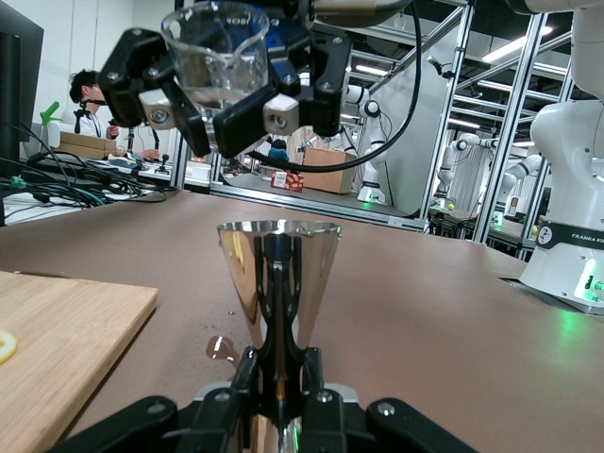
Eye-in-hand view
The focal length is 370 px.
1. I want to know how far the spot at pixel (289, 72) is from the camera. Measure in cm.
22.5 cm
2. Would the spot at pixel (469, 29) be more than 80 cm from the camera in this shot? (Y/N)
Y
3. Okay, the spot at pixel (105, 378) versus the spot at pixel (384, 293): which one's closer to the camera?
the spot at pixel (105, 378)
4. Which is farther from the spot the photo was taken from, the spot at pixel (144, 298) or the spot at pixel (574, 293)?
the spot at pixel (574, 293)
